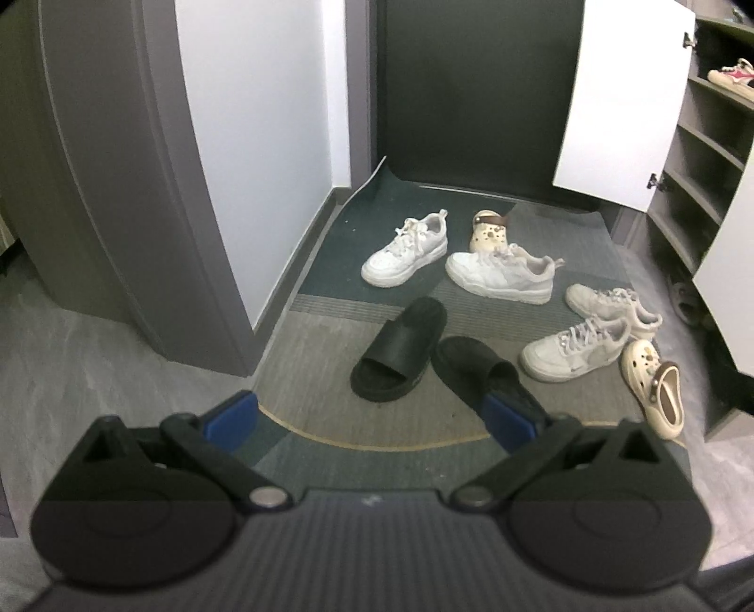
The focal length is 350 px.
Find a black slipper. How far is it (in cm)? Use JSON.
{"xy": [394, 364], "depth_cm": 65.8}
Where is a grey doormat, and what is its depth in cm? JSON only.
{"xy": [339, 313], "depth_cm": 81.3}
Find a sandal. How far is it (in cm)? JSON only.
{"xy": [653, 379], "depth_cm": 58.5}
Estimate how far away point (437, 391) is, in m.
0.672
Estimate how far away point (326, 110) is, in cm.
94.1
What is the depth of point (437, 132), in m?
1.118
